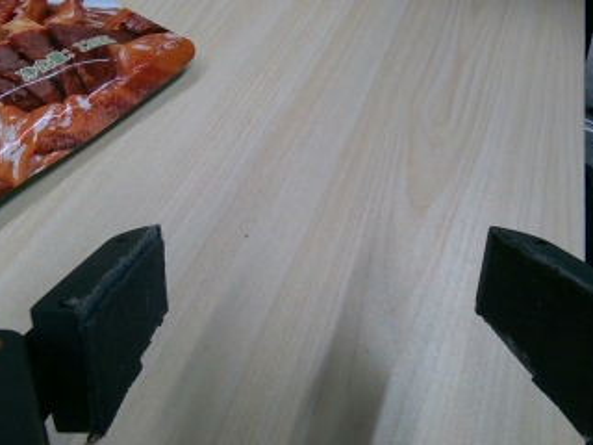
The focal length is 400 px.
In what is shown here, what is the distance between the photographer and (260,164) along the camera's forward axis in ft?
0.516

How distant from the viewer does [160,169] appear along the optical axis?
0.488 feet

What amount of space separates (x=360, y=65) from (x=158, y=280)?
15.4cm

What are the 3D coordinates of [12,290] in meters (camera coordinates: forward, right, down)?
(0.119, -0.087, 0.021)

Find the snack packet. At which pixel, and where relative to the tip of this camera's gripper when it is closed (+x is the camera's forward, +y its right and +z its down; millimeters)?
(8, 121), offset (25, -109, -42)

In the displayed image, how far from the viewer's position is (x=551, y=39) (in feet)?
0.770

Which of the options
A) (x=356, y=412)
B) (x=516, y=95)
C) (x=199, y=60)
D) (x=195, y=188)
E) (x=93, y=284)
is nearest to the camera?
(x=93, y=284)

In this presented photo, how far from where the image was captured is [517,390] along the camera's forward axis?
0.128 m

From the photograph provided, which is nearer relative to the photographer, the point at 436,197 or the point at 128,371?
the point at 128,371

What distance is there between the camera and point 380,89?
190 millimetres

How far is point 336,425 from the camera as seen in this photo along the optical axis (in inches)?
4.53

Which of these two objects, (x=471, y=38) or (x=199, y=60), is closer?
(x=199, y=60)

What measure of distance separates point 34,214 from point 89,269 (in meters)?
0.082

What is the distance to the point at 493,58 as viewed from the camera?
217 mm

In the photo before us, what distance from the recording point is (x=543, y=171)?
180 mm

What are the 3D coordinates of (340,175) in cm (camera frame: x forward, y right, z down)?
(16.1, 1.7, -1.9)

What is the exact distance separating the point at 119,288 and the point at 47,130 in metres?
0.102

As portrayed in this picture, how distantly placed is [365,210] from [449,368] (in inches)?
2.41
